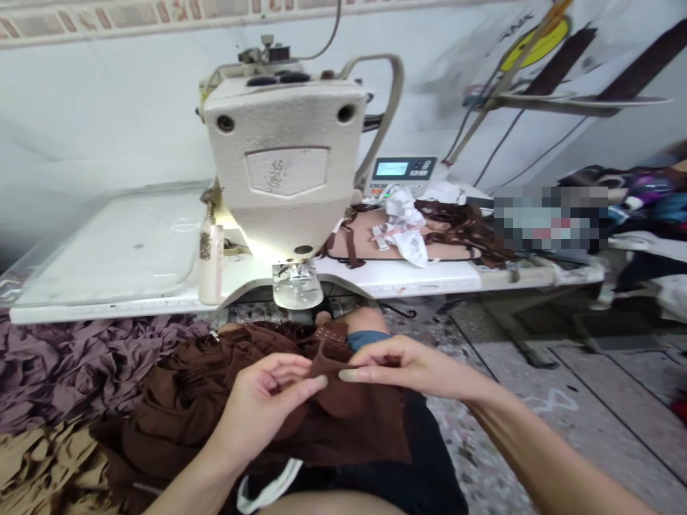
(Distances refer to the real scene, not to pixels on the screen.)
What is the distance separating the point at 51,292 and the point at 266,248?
571mm

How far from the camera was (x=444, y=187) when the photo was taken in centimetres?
81.2

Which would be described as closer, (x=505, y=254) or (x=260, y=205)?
(x=260, y=205)

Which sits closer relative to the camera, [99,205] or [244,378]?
[244,378]

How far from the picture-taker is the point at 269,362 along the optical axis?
0.827ft

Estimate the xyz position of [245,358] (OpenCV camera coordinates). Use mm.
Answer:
(-171, 241, 369)

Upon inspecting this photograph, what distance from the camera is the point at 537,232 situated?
0.587m

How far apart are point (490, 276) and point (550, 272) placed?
0.120m

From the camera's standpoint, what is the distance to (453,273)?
54.1 cm

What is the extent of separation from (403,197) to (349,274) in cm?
29.3

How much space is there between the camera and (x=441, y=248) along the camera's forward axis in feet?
1.843

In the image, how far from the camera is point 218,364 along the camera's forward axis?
36.5 cm

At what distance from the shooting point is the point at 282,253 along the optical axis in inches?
8.23

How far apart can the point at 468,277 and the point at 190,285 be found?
56.9 cm

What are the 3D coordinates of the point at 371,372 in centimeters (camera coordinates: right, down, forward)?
(2.7, 16.9, 26.9)

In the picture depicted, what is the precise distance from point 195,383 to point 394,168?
0.763 metres

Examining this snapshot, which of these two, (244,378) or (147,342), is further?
(147,342)

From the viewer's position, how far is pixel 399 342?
11.61 inches

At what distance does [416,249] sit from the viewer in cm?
54.5

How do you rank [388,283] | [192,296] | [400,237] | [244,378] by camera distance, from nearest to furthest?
1. [244,378]
2. [192,296]
3. [388,283]
4. [400,237]

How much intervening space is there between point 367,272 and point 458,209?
0.320 metres

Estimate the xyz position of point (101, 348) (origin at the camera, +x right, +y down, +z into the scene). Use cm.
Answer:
(-88.4, 45.7, 61.7)

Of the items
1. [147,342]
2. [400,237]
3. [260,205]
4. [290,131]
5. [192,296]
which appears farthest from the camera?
[147,342]
